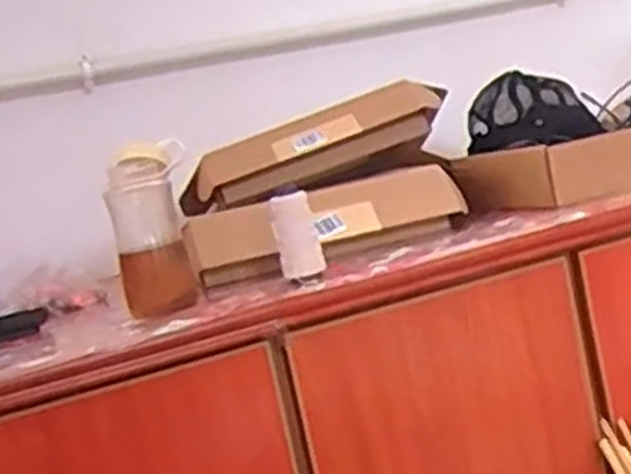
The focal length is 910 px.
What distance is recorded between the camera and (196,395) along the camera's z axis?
1.01 m

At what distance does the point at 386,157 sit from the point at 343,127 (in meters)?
0.09

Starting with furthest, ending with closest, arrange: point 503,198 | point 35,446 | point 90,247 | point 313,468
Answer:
point 90,247 → point 503,198 → point 313,468 → point 35,446

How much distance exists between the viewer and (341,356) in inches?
41.17

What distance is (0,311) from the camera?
1.22 meters

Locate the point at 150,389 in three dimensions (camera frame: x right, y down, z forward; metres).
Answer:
(-0.180, 0.166, 0.991)

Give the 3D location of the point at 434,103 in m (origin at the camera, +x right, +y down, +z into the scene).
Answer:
(0.191, -0.213, 1.468)

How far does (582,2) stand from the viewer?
6.036 feet

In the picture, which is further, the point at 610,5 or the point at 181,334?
the point at 610,5

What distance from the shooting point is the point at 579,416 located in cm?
111.9

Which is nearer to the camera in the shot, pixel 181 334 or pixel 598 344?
pixel 181 334

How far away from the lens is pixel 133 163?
1086 millimetres

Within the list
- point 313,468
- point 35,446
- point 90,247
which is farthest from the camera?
point 90,247

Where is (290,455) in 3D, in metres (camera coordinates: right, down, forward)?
(-0.028, 0.250, 1.047)

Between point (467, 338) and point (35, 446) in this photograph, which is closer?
point (35, 446)

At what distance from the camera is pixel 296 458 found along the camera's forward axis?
104.9 centimetres

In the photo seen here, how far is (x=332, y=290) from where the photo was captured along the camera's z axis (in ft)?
3.36

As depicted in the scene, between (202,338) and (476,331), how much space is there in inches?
12.56

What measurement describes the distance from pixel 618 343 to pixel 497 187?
1.113 ft

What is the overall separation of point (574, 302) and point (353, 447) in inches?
12.71

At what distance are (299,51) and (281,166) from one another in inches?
17.33

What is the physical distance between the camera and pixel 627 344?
1.14 meters

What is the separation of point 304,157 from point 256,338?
483 mm
